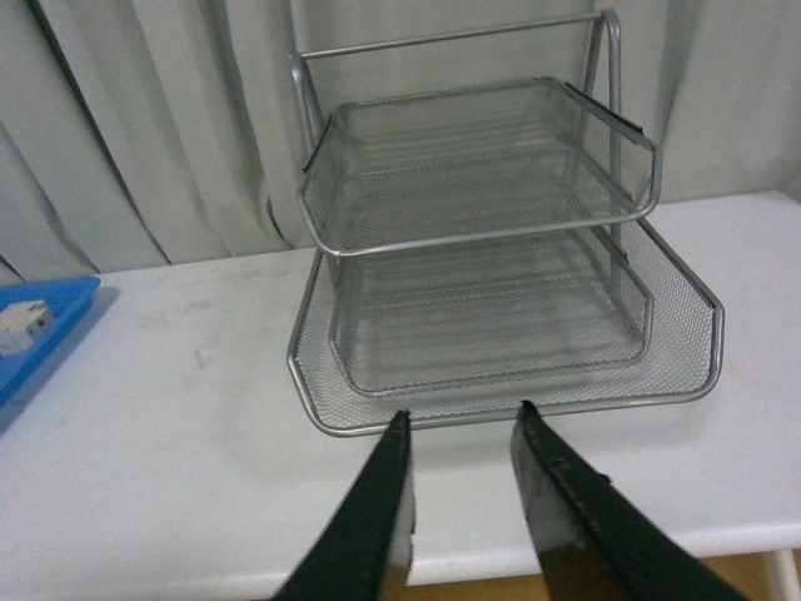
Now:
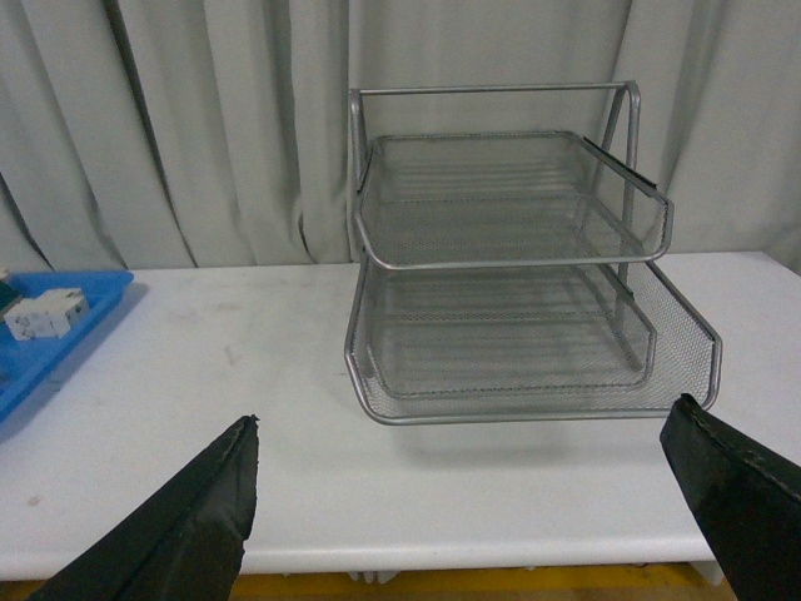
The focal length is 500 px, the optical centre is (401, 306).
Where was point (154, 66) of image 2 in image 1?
[83, 53]
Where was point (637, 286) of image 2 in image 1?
[631, 247]
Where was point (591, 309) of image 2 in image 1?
[588, 276]
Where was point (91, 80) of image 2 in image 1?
[18, 75]
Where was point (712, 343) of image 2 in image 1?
[712, 311]
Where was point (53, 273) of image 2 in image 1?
[22, 285]
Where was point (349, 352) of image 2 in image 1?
[292, 357]
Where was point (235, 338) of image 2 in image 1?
[206, 339]
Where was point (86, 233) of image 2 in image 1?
[49, 240]
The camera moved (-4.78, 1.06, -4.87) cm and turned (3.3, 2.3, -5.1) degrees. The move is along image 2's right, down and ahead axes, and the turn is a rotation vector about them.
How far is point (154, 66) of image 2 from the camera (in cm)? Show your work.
Same point in image 1: (83, 53)
Lens distortion: small
Corrected for the turn = (83, 53) rotated by (-3.3, -2.3, 5.1) degrees = (87, 55)
Parallax in x = 87 - 154 = -67 px
Pixels from centre = 87 - 401 = -314 px
Depth = (focal length × move right - pixels from centre × move ahead) / parallax = (500 × (-4.78) - (-314) × (-4.87)) / (-67) = (-2390 - 1529.18) / (-67) = -3919.18 / (-67) = 58.5 cm
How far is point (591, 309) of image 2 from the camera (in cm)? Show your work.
Same point in image 1: (588, 276)
Lens distortion: small
Corrected for the turn = (588, 276) rotated by (-3.3, -2.3, 5.1) degrees = (566, 321)
Parallax in x = 566 - 591 = -25 px
Pixels from centre = 566 - 401 = 165 px
Depth = (focal length × move right - pixels from centre × move ahead) / parallax = (500 × (-4.78) - 165 × (-4.87)) / (-25) = (-2390 - (-803.55)) / (-25) = -1586.45 / (-25) = 63.5 cm
